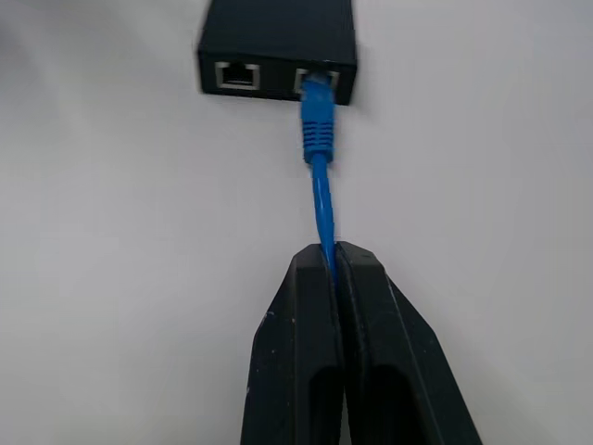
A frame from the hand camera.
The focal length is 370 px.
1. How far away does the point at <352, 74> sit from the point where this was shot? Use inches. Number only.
5.1
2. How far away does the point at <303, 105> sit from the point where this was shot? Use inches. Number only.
4.7
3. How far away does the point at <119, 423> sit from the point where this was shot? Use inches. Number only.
3.4
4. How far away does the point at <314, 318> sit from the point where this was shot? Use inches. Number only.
2.6
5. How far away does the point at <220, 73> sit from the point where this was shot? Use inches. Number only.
5.1
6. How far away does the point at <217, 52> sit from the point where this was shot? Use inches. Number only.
4.8
